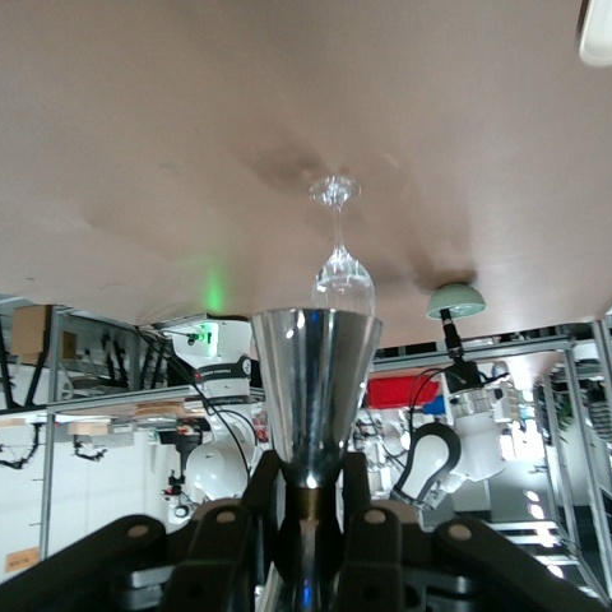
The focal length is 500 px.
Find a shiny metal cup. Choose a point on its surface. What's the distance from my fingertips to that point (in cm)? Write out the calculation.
Where the fingertips would meet: pixel (312, 498), depth ≈ 16.4 cm
Shiny metal cup: pixel (315, 351), depth ≈ 13.4 cm
Ahead = object depth - fingertip depth = 13.4 - 16.4 = -3.0 cm
Right of the fingertips ≈ 0.3 cm
Down from the fingertips ≈ -5.1 cm
Total distance = √(ahead² + right² + down²) = √((-3.0)² + 0.3² + (-5.1)²) = 5.9 cm
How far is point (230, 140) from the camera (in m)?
0.517
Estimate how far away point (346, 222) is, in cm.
74.3
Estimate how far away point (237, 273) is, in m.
0.916
